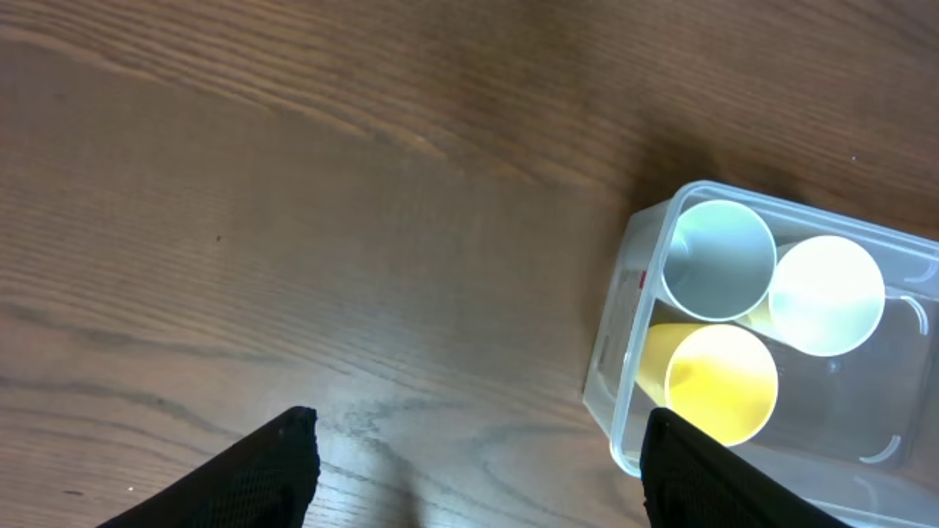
What forward distance along the approach axis separates the fingertips from the yellow cup? A rough figure will do.
Answer:
0.19 m
How far to the left or right of where the gripper is pointing is the yellow cup? A rough figure will do.
Answer:
right 0.16 m
